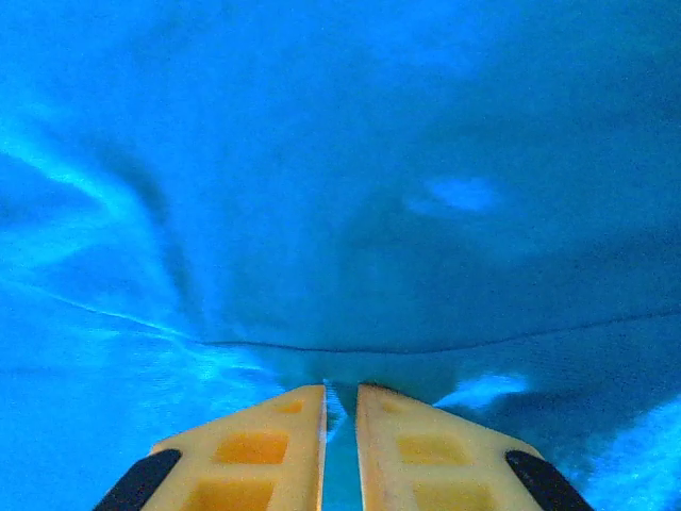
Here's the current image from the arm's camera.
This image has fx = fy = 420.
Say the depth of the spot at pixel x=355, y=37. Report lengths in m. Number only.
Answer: 0.079
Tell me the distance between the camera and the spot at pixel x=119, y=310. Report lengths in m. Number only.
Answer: 0.107
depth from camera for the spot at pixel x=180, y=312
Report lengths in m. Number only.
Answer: 0.102
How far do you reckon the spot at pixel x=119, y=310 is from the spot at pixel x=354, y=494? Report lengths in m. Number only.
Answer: 0.074
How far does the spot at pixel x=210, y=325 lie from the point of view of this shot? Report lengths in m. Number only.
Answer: 0.101
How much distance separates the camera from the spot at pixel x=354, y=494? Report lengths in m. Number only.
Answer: 0.099
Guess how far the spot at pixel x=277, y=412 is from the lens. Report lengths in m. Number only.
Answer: 0.077
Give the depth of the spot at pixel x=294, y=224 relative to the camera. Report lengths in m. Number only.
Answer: 0.090
